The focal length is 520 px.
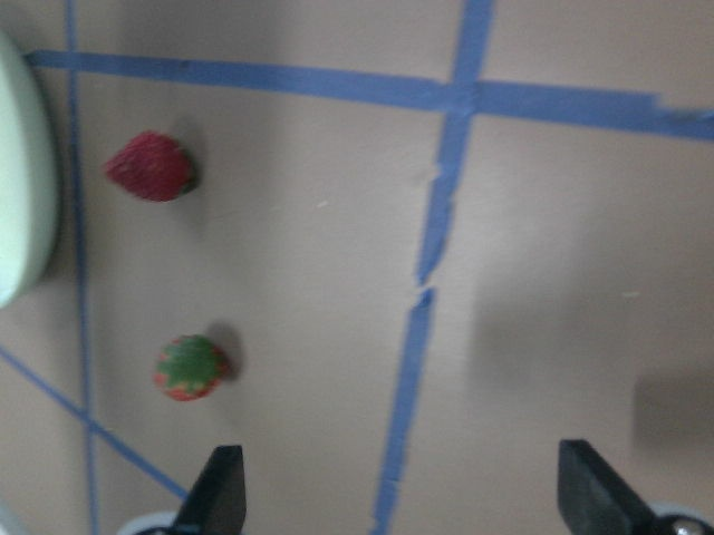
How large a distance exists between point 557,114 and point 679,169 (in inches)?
1.41

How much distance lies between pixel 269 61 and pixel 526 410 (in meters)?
0.163

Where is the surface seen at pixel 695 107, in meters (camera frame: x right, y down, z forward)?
(0.086, -0.041, 0.131)

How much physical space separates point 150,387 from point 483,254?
0.230 m

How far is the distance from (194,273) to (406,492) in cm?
14.5

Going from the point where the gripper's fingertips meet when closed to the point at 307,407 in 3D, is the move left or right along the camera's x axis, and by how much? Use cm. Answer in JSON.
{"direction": "left", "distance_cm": 3.5}

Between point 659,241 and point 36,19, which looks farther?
point 36,19

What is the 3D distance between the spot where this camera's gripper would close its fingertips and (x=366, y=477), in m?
0.071

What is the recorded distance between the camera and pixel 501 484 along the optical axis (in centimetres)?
18.6

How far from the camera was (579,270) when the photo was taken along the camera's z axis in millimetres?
155

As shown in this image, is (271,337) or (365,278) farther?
(271,337)

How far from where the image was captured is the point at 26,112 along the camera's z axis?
28.7 cm

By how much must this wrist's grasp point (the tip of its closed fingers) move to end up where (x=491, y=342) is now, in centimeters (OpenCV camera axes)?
(3.3, -3.3, 1.7)

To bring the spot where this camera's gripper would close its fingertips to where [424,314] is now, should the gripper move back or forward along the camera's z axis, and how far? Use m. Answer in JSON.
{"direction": "forward", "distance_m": 0.029}

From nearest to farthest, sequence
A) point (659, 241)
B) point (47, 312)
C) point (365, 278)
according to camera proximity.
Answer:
1. point (659, 241)
2. point (365, 278)
3. point (47, 312)

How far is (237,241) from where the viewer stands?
24.0 cm

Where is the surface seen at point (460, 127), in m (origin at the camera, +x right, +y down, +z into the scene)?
(0.033, -0.046, 0.167)

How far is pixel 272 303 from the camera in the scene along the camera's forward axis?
23.4cm

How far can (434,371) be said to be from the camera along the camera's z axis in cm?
19.2

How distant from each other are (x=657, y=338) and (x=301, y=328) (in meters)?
0.136

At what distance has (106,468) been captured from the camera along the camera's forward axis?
36.8 centimetres

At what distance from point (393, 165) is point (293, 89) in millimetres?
54

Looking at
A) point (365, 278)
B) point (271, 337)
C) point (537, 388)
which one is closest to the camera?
point (537, 388)

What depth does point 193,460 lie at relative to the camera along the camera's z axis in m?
0.299

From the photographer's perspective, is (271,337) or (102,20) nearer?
(271,337)

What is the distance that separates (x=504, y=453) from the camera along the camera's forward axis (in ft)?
0.600

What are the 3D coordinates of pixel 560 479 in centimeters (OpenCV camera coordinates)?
(5.6, 5.9, 14.4)
